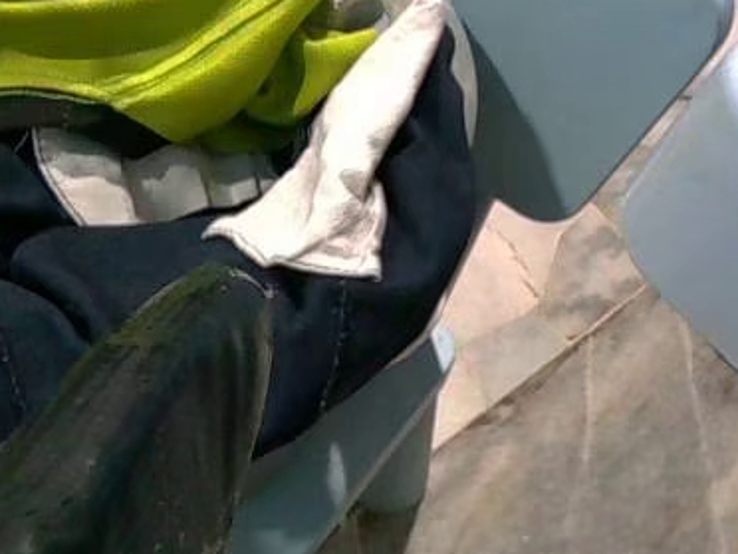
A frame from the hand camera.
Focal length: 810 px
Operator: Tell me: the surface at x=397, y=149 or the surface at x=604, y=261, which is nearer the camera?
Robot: surface at x=397, y=149
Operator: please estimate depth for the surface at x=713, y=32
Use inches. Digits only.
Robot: 14.0
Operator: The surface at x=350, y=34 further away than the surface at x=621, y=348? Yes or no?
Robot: no
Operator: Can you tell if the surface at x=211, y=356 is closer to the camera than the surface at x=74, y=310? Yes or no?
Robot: yes
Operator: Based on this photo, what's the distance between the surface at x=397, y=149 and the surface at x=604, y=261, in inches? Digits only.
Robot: 32.5
